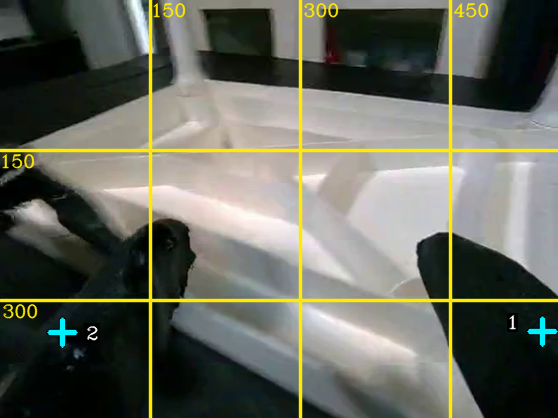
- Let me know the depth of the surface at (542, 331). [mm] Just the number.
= 59
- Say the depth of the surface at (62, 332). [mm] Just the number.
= 58
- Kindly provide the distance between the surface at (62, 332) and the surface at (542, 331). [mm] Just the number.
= 82
